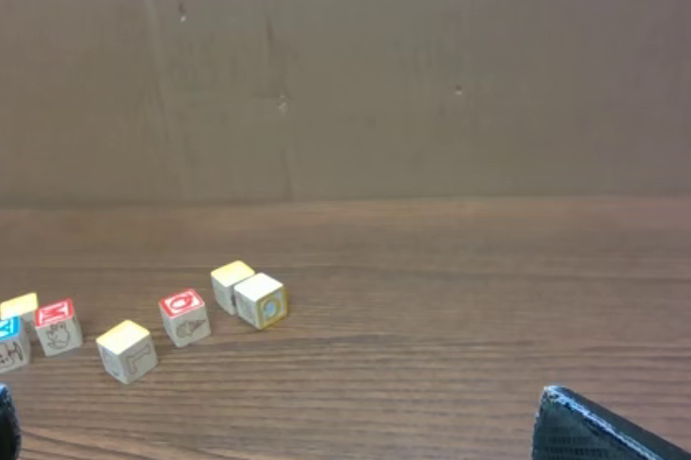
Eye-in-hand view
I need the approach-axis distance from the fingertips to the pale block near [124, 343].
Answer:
Approx. 245 millimetres.
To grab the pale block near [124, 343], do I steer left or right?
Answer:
Left.
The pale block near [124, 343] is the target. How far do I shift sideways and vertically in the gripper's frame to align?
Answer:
Left 110 millimetres; down 174 millimetres.
